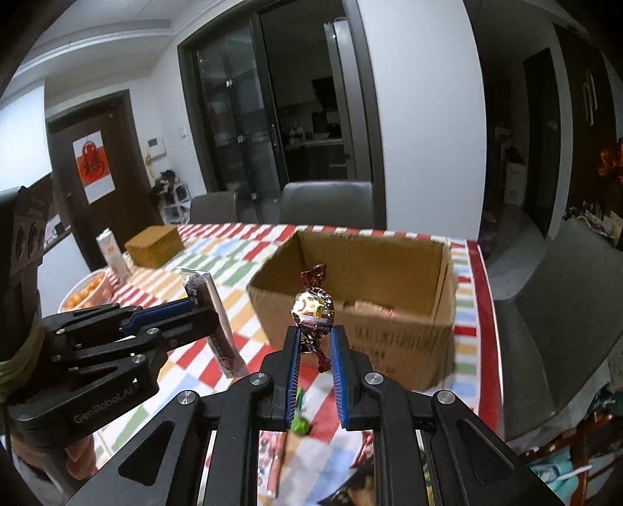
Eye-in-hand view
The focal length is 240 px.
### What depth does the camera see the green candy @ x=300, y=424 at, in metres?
0.245 m.

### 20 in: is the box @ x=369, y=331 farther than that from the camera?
No.

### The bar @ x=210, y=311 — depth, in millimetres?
138 mm.

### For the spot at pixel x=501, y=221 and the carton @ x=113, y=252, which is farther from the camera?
The spot at pixel x=501, y=221.

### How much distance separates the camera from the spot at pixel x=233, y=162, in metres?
1.806 m.

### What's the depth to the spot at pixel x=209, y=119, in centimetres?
162.6 cm.

